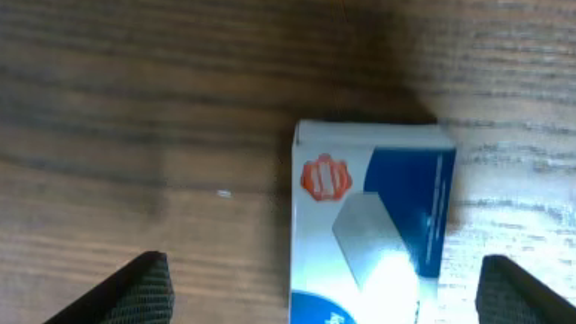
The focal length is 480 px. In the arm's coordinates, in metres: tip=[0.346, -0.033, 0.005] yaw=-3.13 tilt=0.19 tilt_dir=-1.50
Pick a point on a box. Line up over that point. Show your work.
Box: pixel (371, 176)
Where the gripper would land: (325, 275)
Offset right in the image ≈ 0.008 m
Offset up in the image ≈ 0.023 m
Image right, in the arm's axes = (cos(yaw), sin(yaw)) = (cos(-3.13), sin(-3.13)) = (-1.000, -0.012)
Image up, in the arm's axes = (-sin(yaw), cos(yaw)) = (0.012, -1.000)
Move = offset right × image right + offset up × image up = 0.008 × (-1.000, -0.012) + 0.023 × (0.012, -1.000) = (-0.008, -0.023) m
Target = tip + move = (0.346, -0.033) + (-0.008, -0.023) = (0.338, -0.056) m
Distance to move = √((-0.008)² + (-0.023)²) = 0.024 m
Lined up to begin with (within 0.02 m)? 0.024 ≥ 0.02, so no
